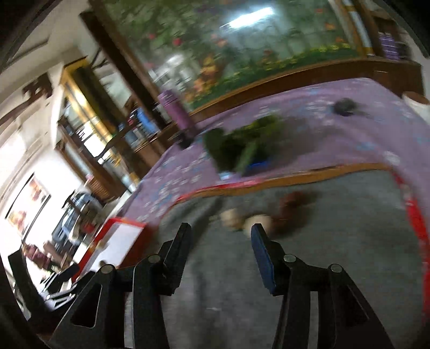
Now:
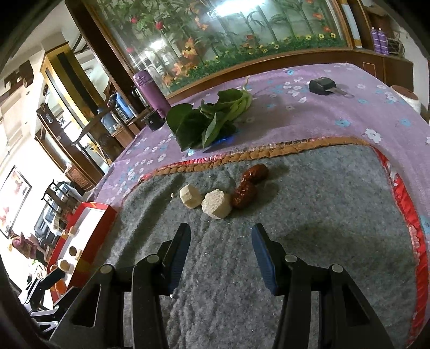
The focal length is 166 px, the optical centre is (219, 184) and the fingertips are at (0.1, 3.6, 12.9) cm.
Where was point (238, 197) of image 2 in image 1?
[278, 220]
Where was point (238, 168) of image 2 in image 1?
[275, 194]
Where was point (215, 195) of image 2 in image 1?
[258, 219]
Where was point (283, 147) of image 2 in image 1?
[315, 174]
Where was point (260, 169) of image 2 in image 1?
[296, 195]
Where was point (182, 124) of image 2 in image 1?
[218, 150]
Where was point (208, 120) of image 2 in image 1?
[241, 146]
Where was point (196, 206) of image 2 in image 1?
[238, 229]
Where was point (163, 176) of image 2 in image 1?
[202, 199]
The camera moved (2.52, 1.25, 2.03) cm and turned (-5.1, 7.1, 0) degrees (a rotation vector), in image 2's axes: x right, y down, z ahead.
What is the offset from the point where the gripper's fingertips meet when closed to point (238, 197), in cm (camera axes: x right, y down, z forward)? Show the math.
Match in image 1: (278, 220)
Lens distortion: too large to triangulate
Estimated depth ≈ 15.4 cm
Right of the camera = (x - centre x) * depth / focal length = (238 - 219) * 15.4 / 166 = 1.8 cm
Down from the camera = (y - centre y) * depth / focal length = (197 - 184) * 15.4 / 166 = 1.2 cm
From the fingertips = (right, down, depth) - fingertips = (1.8, 1.2, 15.4) - (0.1, 3.6, 12.9) = (1.7, -2.4, 2.5) cm
If I closed now, would that point be between the fingertips? no
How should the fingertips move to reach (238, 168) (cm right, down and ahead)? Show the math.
Match in image 1: (275, 194)
Lens distortion: too large to triangulate
Estimated depth ≈ 19.3 cm
Right of the camera = (x - centre x) * depth / focal length = (238 - 219) * 19.3 / 166 = 2.2 cm
Down from the camera = (y - centre y) * depth / focal length = (168 - 184) * 19.3 / 166 = -1.9 cm
From the fingertips = (right, down, depth) - fingertips = (2.2, -1.9, 19.3) - (0.1, 3.6, 12.9) = (2.1, -5.5, 6.4) cm
If I closed now, would that point be between the fingertips? no
